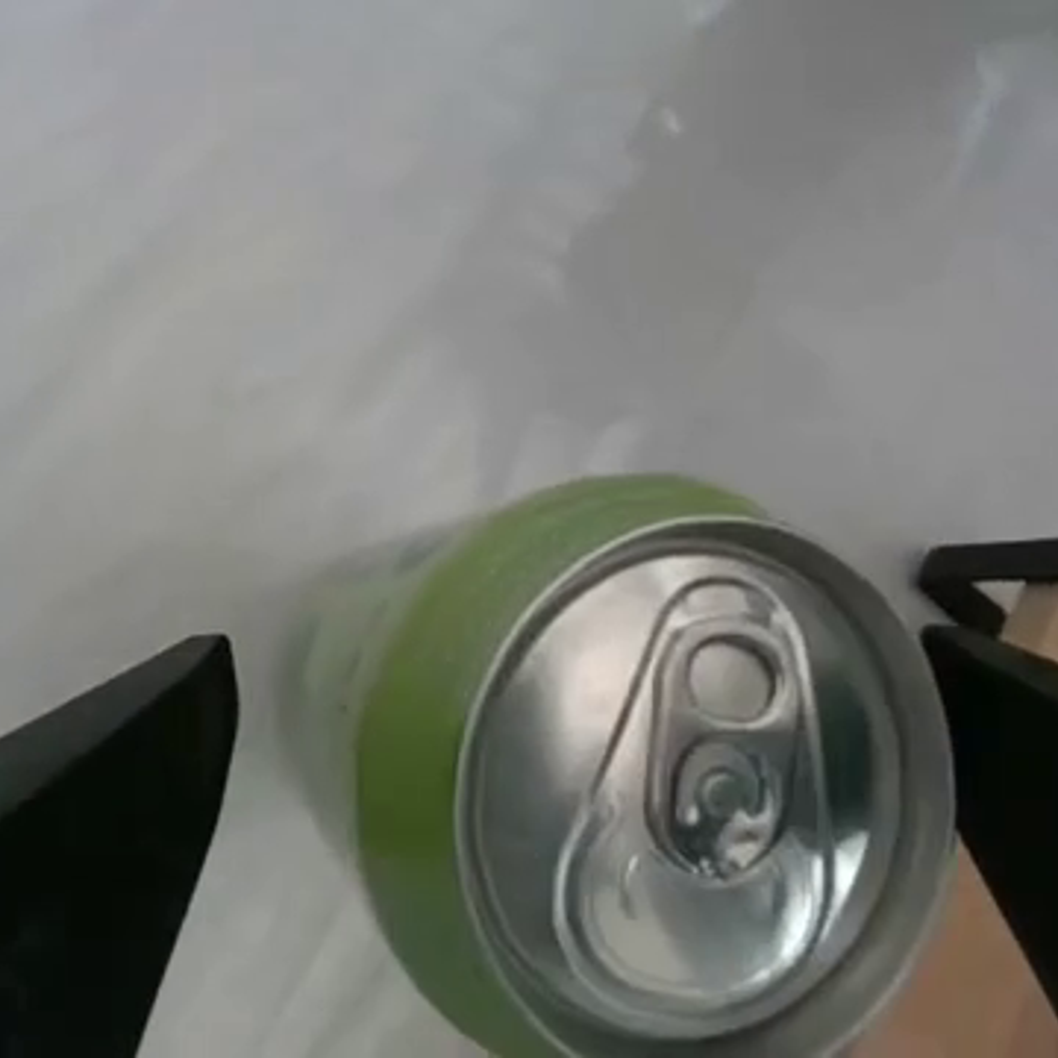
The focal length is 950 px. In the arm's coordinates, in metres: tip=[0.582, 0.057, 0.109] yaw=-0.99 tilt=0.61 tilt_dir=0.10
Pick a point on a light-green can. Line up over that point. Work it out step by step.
Light-green can: pixel (692, 780)
Going straight down, the gripper lands at: (579, 694)
Error right in the image ≈ 0.000 m
Error up in the image ≈ -0.007 m
Image right, in the arm's axes = (cos(yaw), sin(yaw)) = (cos(-0.99), sin(-0.99)) = (0.549, -0.836)
Image up, in the arm's axes = (-sin(yaw), cos(yaw)) = (0.836, 0.549)
Move = error right * image right + error up * image up = 0.000 * (0.549, -0.836) + (-0.007) * (0.836, 0.549) = (-0.006, -0.004) m
New position = tip + move = (0.582, 0.057) + (-0.006, -0.004) = (0.576, 0.053) m
Distance to move = sqrt((-0.006)^2 + (-0.004)^2) = 0.007 m
Lined up before moving (within 0.02 m)? 0.007 < 0.02, so yes
